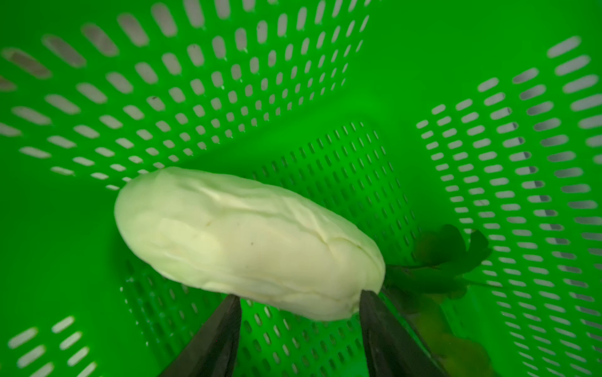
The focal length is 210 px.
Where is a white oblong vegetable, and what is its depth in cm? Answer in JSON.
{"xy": [226, 233], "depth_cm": 8.4}
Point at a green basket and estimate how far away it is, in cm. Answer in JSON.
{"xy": [429, 119], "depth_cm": 12.9}
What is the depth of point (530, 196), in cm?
10.6
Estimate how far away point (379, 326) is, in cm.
7.3
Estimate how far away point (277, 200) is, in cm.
9.3
